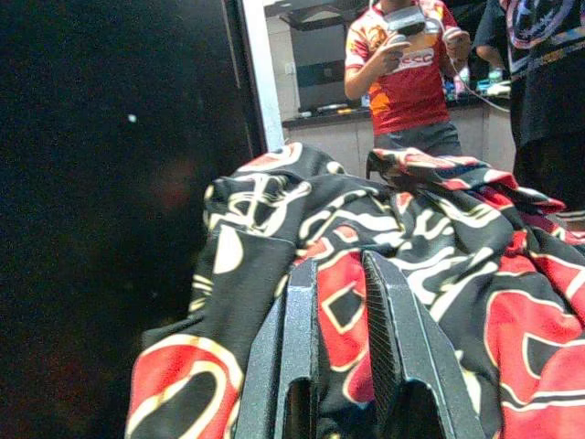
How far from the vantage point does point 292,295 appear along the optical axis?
3.52 inches

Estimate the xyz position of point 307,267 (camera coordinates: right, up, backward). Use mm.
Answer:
(3, -13, -104)

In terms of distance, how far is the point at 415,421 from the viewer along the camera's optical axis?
2.73 inches

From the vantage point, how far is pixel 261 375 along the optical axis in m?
0.07

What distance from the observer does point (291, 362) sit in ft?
0.24

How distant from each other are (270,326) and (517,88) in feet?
3.73

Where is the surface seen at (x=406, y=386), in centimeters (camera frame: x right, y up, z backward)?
(2.1, -3.2, -7.0)

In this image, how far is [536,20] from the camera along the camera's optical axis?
0.93 meters

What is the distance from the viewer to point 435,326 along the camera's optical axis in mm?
77

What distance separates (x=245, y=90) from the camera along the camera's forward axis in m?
0.96

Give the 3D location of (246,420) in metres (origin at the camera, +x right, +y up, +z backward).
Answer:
(-0.009, -0.035, -0.065)

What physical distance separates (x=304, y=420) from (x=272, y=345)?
0.050 ft

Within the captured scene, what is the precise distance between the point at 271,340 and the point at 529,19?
1173 mm

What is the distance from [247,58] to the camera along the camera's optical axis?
0.97 m

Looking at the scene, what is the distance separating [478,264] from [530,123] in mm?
977

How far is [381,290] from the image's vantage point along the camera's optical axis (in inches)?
3.45

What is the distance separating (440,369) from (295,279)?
4.1 centimetres
